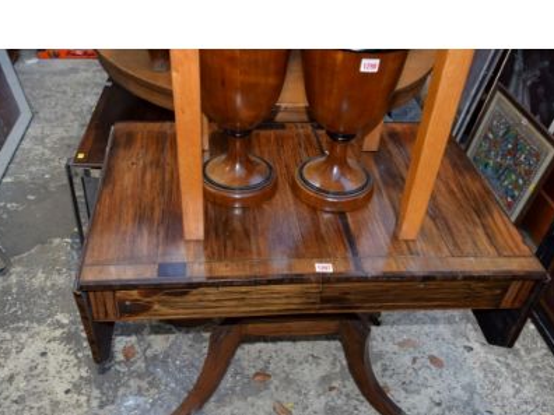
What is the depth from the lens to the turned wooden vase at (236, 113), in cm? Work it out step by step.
Opposite edges: (244, 49), (244, 206)
Real span parallel to the image plane ≈ 33.9 cm
Span in pixels = 206 - 49 = 157 px
Focal length ≈ 530 px
Distance from the camera = focal length * real span / span in pixels = 530 * 33.9 / 157 = 114.4 cm
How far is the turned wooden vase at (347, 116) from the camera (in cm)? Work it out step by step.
Opposite edges: (355, 50), (344, 211)
Real span parallel to the image plane ≈ 34.8 cm
Span in pixels = sqrt((355 - 344)^2 + (211 - 50)^2) = 161 px
Distance from the camera = focal length * real span / span in pixels = 530 * 34.8 / 161 = 114.6 cm
